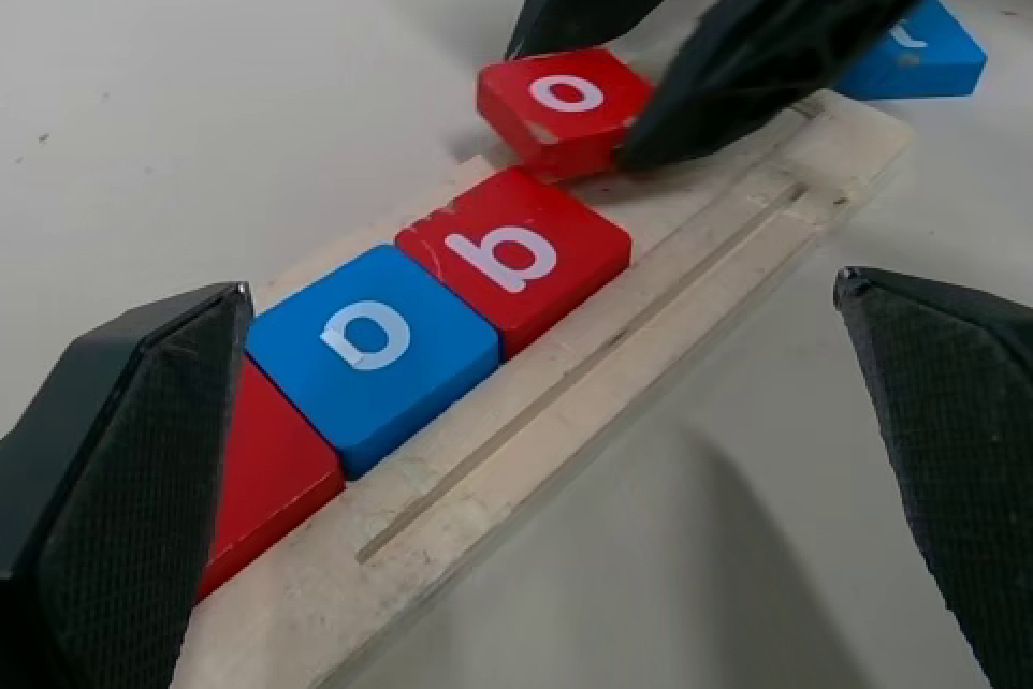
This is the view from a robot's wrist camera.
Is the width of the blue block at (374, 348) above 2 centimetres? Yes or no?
Yes
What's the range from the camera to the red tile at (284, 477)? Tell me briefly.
Approximately 11.7 centimetres.
